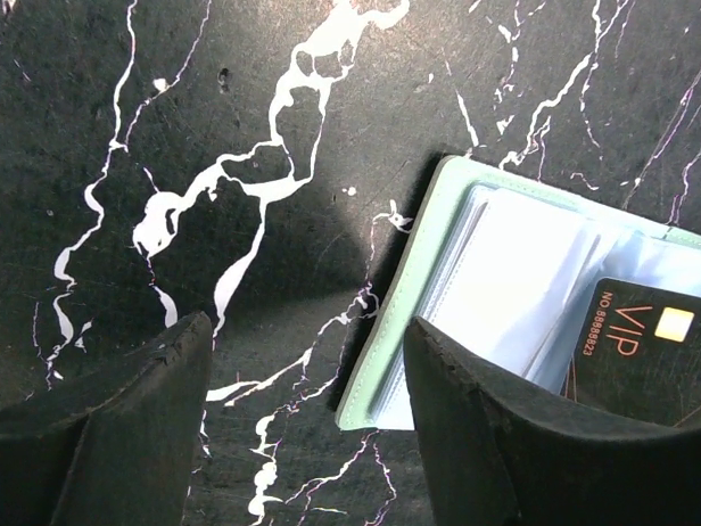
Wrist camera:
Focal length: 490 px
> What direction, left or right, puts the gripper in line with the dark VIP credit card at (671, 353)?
right
